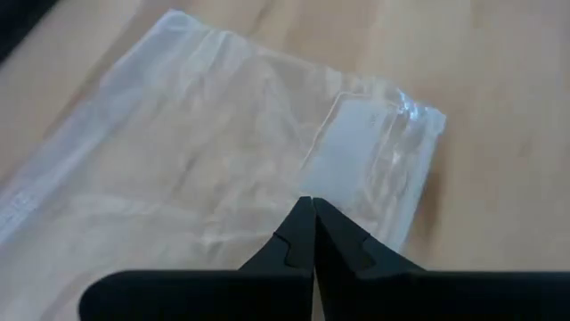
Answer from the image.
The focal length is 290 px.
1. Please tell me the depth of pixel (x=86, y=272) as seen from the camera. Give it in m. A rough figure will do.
Maybe 0.10 m.
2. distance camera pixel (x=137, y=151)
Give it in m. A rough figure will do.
Pixel (x=137, y=151) sits about 0.12 m away.
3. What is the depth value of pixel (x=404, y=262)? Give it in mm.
62 mm or so.
